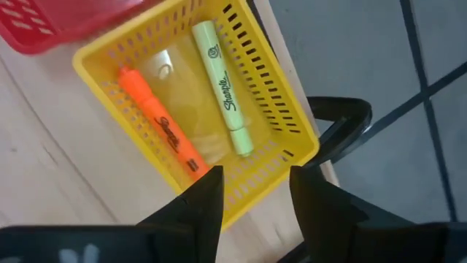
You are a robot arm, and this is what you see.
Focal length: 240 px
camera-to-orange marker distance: 18.8 cm.
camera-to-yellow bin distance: 19.9 cm.
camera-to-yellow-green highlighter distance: 20.3 cm.
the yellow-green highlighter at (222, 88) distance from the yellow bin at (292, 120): 6.5 cm.
